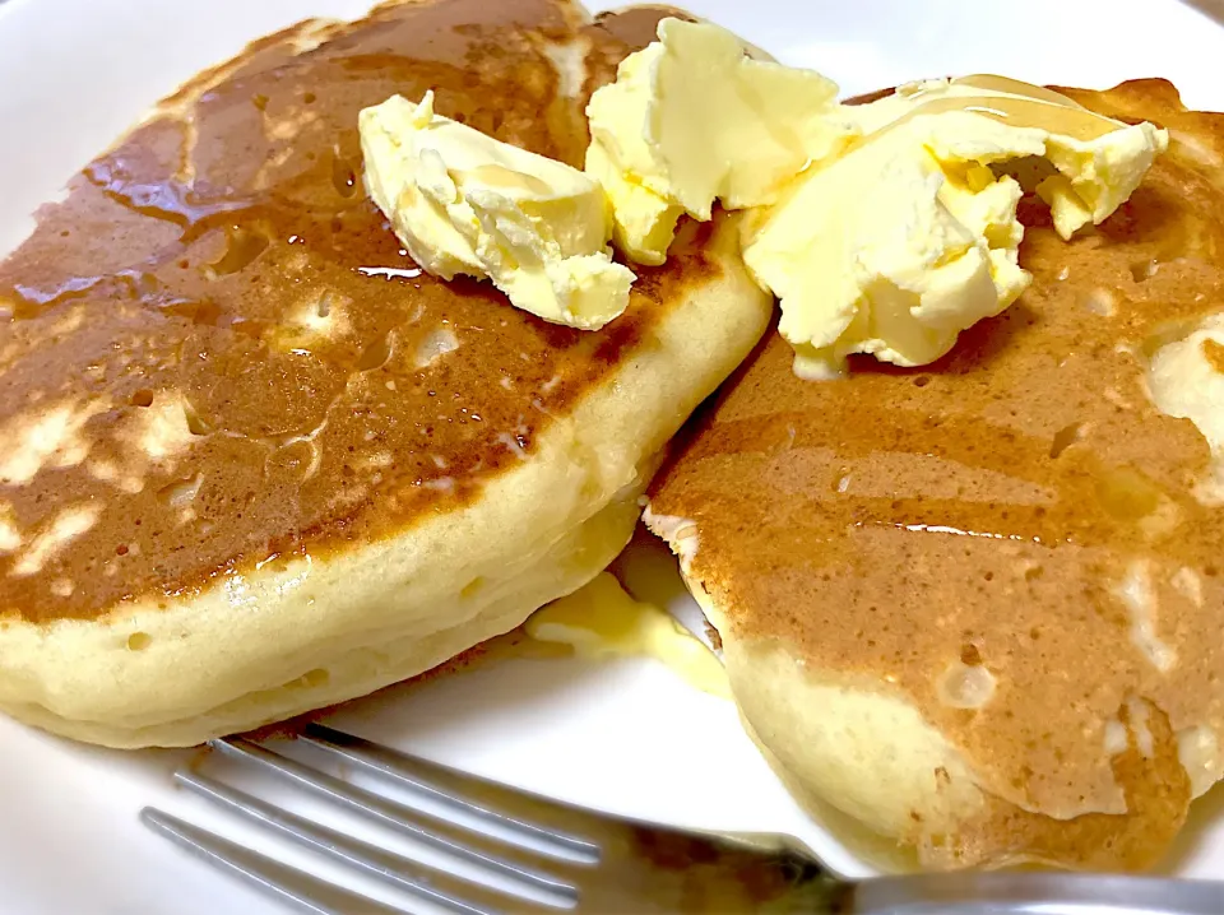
Query: What's the camera depth reading for the fork tine seen at [406, 820] (millimeters)? Use a full sentence.
Result: The estimated depth of the fork tine seen at [406, 820] from the camera is 171 mm.
Query: At what distance from the camera does pixel [664, 370] appear (millimeters)? Use a full sentence.
Result: Looking through the camera, pixel [664, 370] is about 179 mm away.
Query: how far away is pixel [546, 580] from the camera in this shot
[millimeters] Use a full sentence.
Result: The z-distance from the camera to pixel [546, 580] is 179 mm.
Query: Depth of the butter pat seen at [931, 214] from the viewer (millimeters)? Use a full sentence.
Result: The depth of the butter pat seen at [931, 214] is 166 mm.
